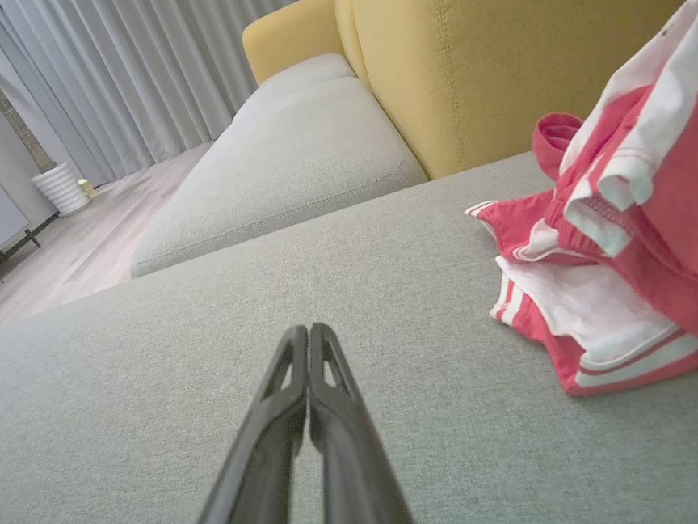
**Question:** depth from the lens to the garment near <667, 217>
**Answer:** 17.0 cm

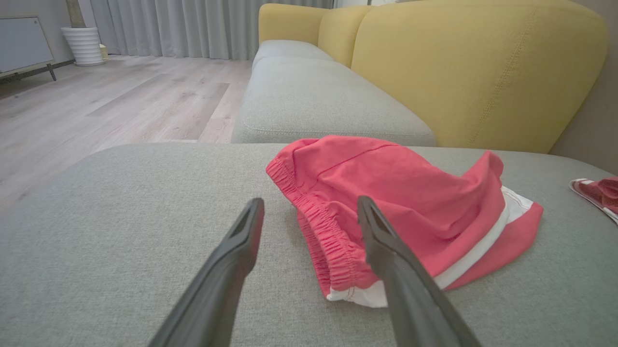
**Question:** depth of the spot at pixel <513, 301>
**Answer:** 19.5 cm

